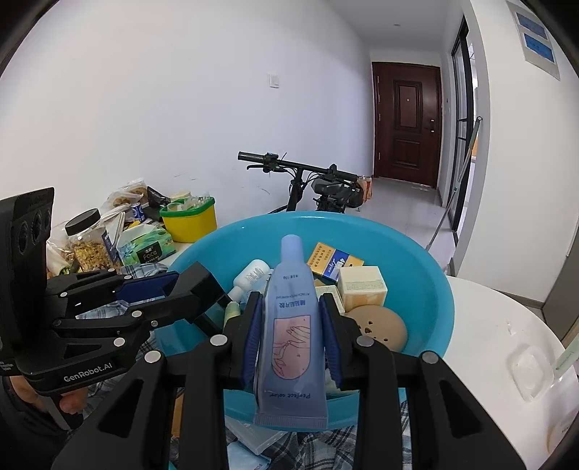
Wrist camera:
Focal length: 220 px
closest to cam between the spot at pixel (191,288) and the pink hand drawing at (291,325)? The pink hand drawing at (291,325)
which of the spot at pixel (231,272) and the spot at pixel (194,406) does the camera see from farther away The spot at pixel (231,272)
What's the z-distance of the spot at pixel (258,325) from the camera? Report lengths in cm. 10.1cm
